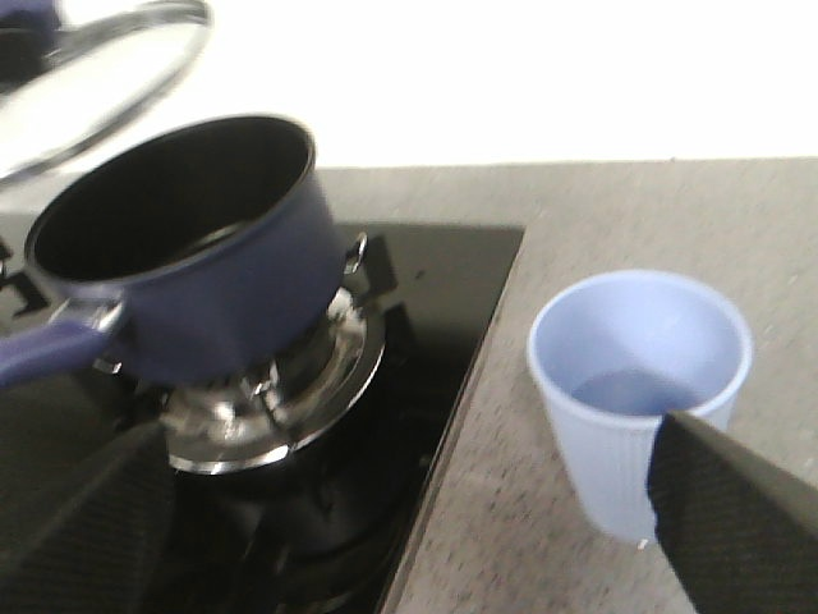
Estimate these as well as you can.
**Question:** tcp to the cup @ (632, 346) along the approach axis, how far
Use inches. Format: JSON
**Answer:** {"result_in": 6.6}

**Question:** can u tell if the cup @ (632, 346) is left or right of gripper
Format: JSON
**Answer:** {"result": "right"}

